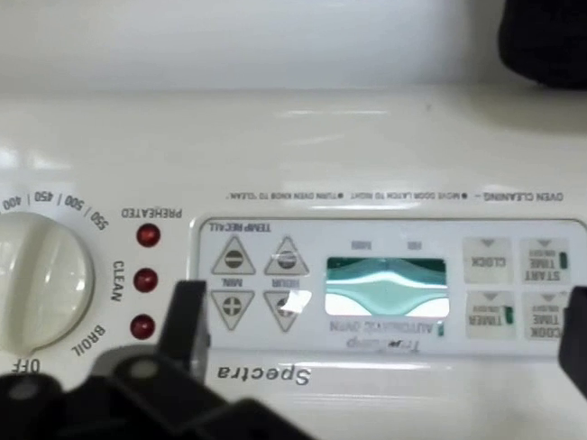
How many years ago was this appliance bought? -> Can't tell from the photo.
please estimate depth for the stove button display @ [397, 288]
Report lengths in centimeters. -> The camera is 24.7 cm from the stove button display @ [397, 288].
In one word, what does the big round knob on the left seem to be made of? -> Plastic
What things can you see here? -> Oven control panel, knob, red lights, buttons, small screen, black gripper parts
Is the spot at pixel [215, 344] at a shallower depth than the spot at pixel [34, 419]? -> nope
